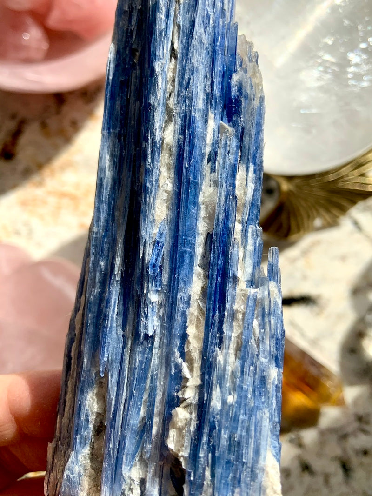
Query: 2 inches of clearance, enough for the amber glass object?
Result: yes
